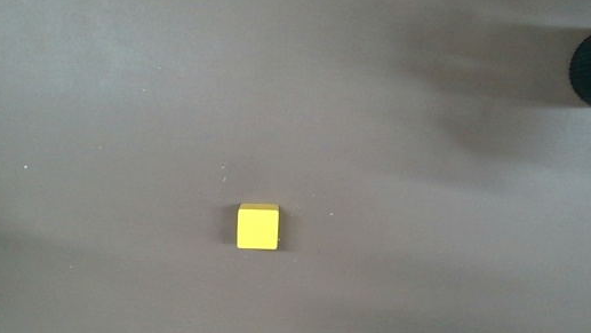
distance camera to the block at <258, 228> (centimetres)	53.8
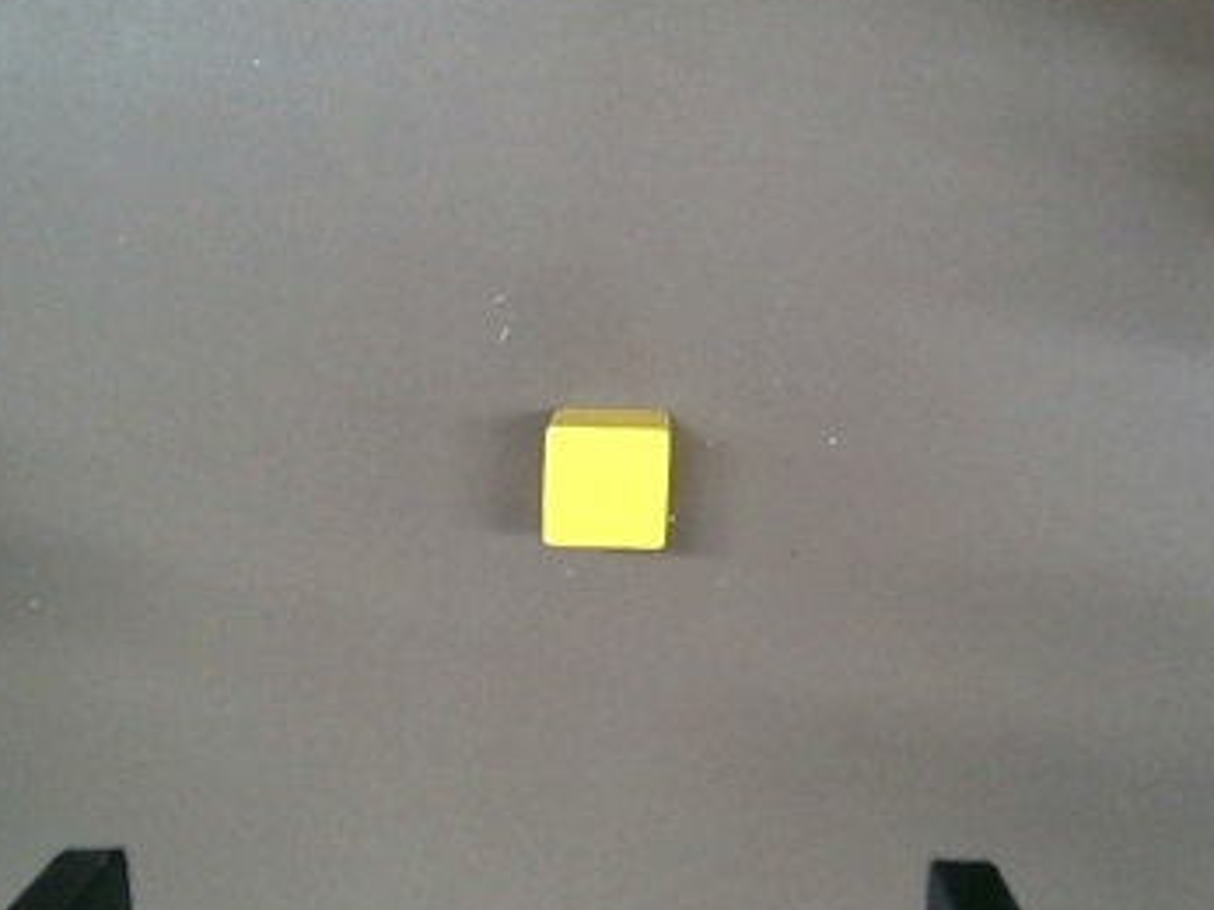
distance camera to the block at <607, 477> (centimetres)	53.6
